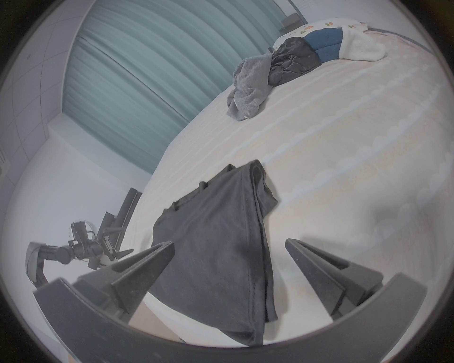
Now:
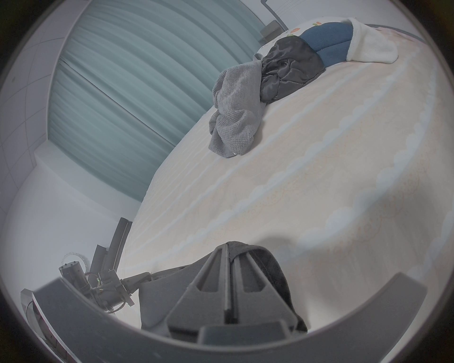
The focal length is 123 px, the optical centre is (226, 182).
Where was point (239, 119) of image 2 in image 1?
[250, 94]
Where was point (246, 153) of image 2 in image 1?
[253, 117]
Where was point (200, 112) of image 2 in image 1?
[216, 90]
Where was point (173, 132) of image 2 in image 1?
[188, 109]
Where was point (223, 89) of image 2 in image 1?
[241, 73]
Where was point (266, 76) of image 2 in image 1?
[274, 66]
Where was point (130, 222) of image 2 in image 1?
[139, 192]
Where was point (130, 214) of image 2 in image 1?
[139, 185]
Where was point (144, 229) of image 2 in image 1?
[161, 185]
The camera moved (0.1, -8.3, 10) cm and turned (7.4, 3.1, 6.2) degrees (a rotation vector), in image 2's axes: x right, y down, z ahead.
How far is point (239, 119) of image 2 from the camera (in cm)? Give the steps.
Same point in image 1: (250, 94)
Lens distortion: too large to triangulate
Depth ~ 18.9 cm
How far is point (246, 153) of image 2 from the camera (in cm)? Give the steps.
Same point in image 1: (253, 117)
Lens distortion: too large to triangulate
Depth ~ 21.0 cm
